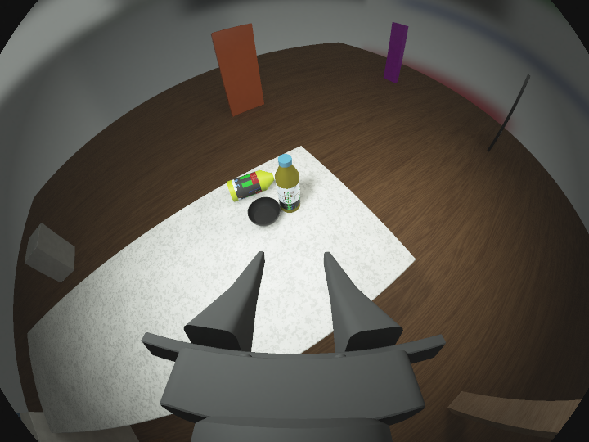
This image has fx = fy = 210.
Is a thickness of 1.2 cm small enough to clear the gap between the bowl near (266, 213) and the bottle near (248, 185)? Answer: yep
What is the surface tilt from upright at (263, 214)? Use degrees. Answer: 90
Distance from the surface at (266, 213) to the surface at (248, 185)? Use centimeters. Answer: 9.0
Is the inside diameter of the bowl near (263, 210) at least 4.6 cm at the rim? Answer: yep
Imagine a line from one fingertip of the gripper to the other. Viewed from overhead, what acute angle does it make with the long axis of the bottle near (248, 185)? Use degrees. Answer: 22
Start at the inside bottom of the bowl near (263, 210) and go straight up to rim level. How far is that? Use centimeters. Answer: 2.4
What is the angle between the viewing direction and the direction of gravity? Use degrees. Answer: 31
